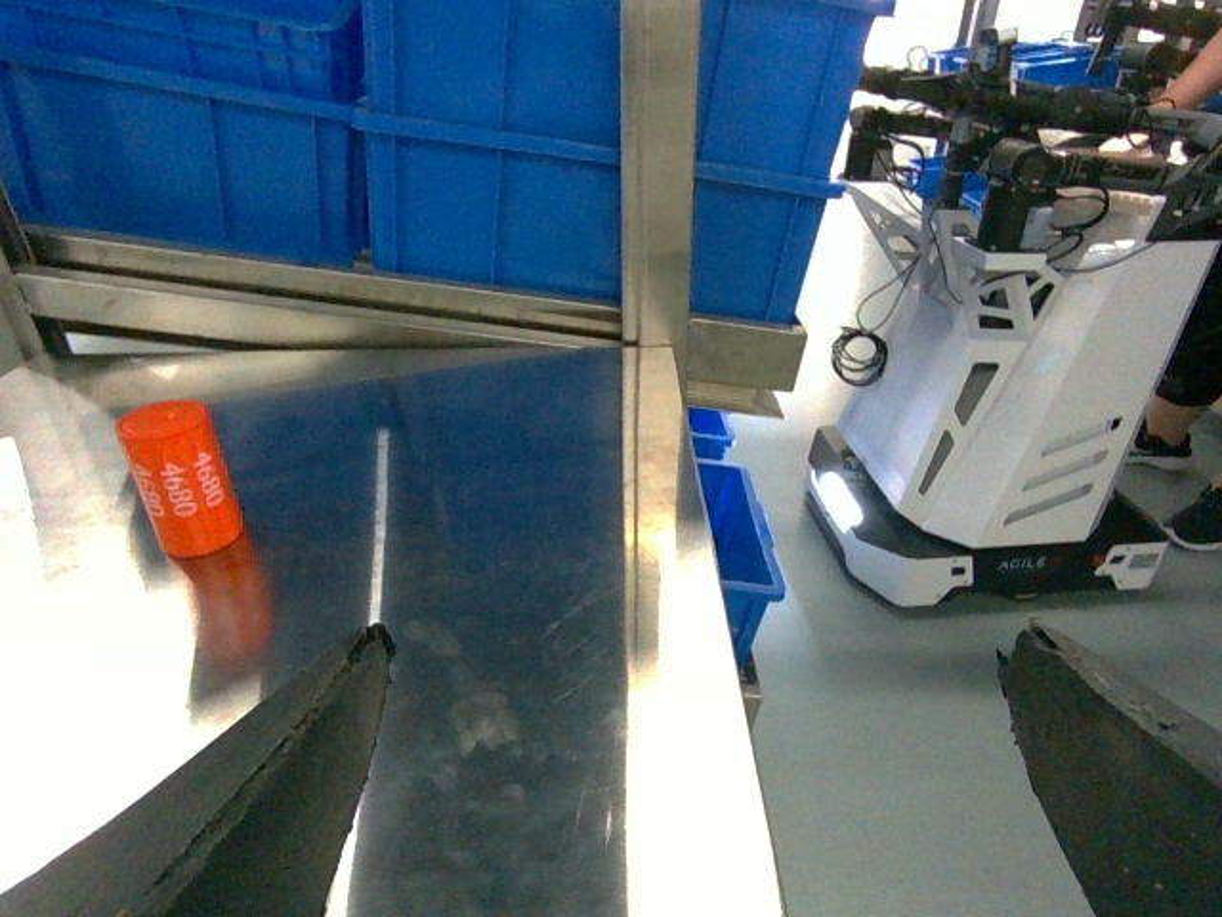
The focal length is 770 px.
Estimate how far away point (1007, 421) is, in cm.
139.6
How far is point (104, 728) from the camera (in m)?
0.34
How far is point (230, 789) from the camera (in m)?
0.07
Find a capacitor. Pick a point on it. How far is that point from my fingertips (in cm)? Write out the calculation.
Where the fingertips would meet: at (690, 648), depth: about 10.1 cm
Capacitor: at (176, 480), depth: about 42.7 cm
Ahead = object depth - fingertip depth = 42.7 - 10.1 = 32.6 cm
Right of the fingertips: about -25.8 cm
Down from the fingertips: about -2.0 cm
Straight-line distance = sqrt(ahead^2 + right^2 + down^2) = sqrt(32.6^2 + (-25.8)^2 + (-2.0)^2) = 41.6 cm
